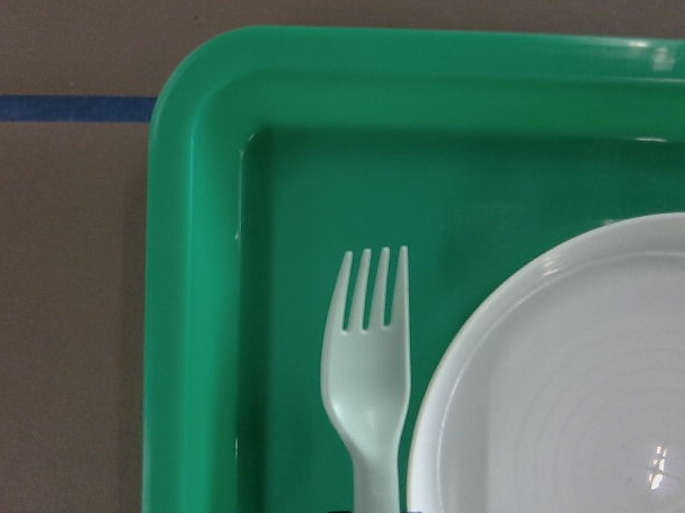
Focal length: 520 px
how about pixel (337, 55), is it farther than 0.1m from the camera yes
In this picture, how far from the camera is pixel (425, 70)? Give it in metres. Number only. 0.161
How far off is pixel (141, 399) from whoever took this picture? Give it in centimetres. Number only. 19.3
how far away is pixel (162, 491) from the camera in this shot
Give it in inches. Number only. 6.4
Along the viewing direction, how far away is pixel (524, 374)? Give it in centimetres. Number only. 18.7
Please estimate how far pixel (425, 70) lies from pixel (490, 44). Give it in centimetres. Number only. 2.1
